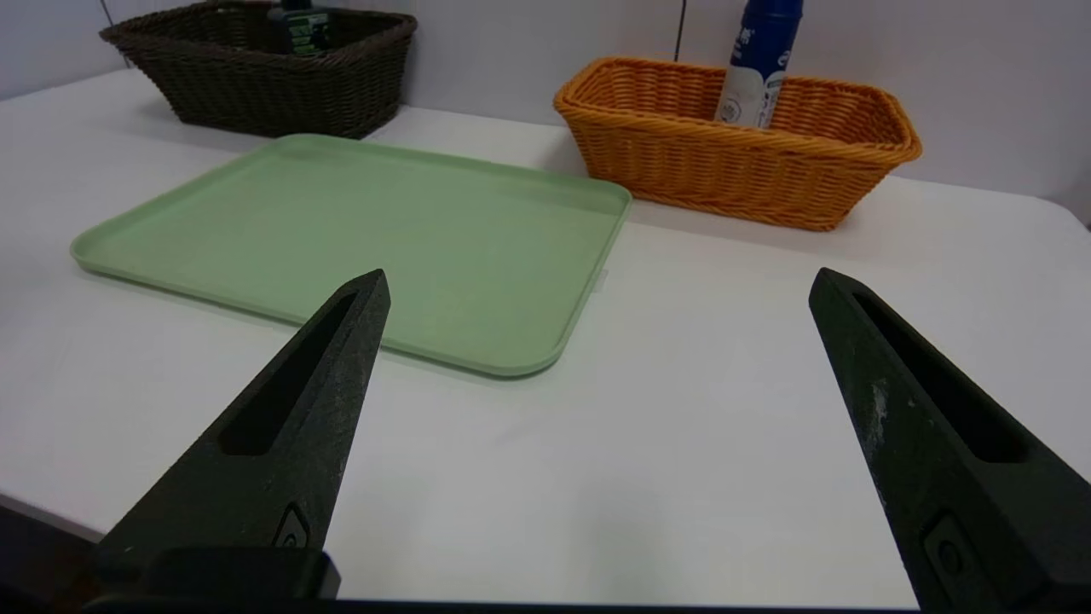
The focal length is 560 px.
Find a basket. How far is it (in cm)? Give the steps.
Location: (786, 176)
Edge pixels: (570, 127), (899, 163)
Apparent size = √((899 − 570)² + (163 − 127)²) = 331 px
True size ≈ 25.5 cm
Distance from the camera = focal length × true size / apparent size = 560 × 25.5 / 331 = 43.1 cm
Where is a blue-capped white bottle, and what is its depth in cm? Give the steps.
Location: (747, 92)
Edge pixels: (732, 52), (785, 67)
Apparent size = √((785 − 732)² + (67 − 52)²) = 55 px
True size ≈ 4.7 cm
Distance from the camera = focal length × true size / apparent size = 560 × 4.7 / 55 = 47.9 cm
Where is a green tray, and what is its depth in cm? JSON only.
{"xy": [487, 235], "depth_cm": 45.0}
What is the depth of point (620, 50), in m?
0.595
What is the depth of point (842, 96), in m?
0.549
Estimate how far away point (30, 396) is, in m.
0.300
